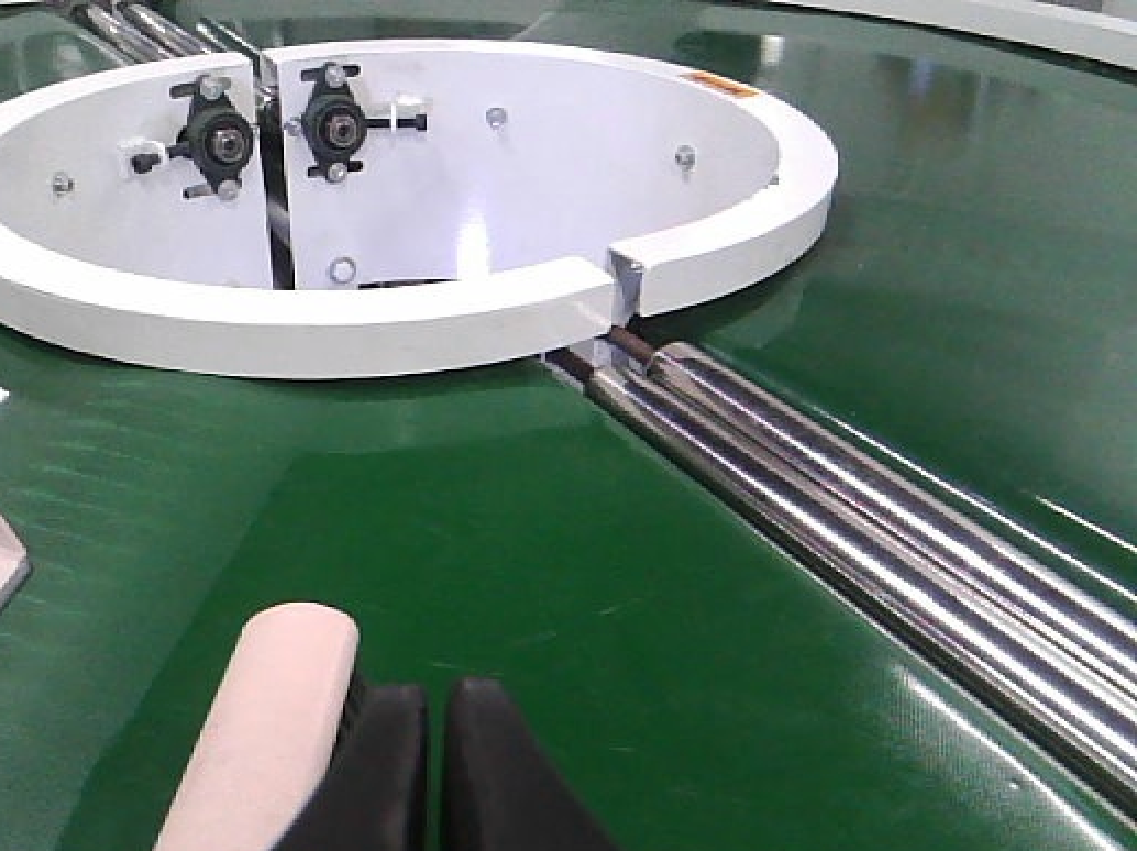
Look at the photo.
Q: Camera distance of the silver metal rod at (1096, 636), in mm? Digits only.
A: 419
